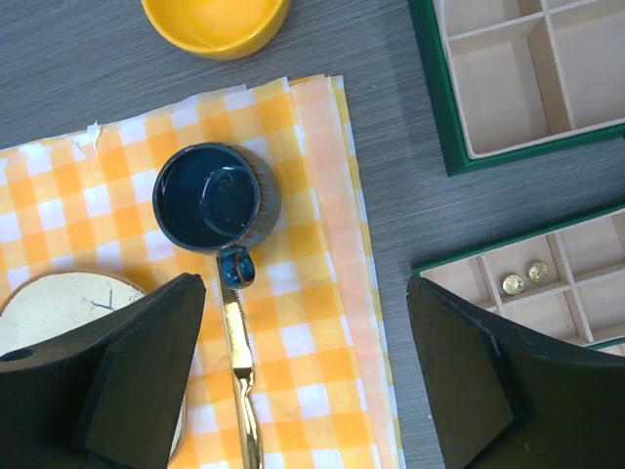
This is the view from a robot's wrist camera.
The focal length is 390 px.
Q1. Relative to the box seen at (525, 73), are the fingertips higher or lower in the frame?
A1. lower

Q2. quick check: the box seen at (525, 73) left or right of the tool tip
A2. right

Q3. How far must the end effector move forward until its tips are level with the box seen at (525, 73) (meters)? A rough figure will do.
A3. 0.18 m

